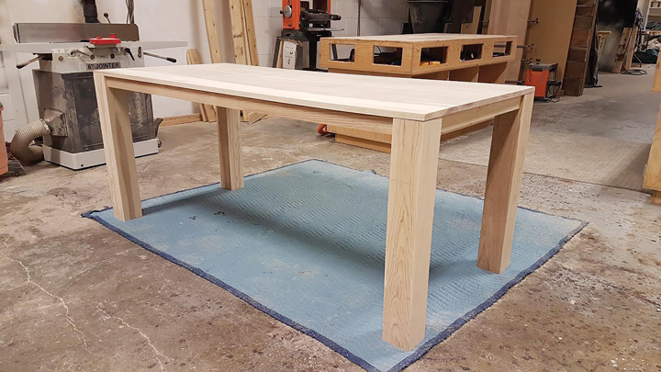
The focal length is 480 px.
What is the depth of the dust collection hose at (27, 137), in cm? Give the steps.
Opposite edges: (31, 122), (31, 164)
True size ≈ 27.1 cm
Apparent size = 164 - 122 = 42 px
Distance = focal length * true size / apparent size = 480 * 27.1 / 42 = 309.7 cm
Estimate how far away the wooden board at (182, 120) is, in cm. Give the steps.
Opposite edges: (162, 122), (202, 117)
True size ≈ 37.5 cm
Apparent size = sqrt((202 - 162)^2 + (122 - 117)^2) = 40 px
Distance = focal length * true size / apparent size = 480 * 37.5 / 40 = 450.0 cm
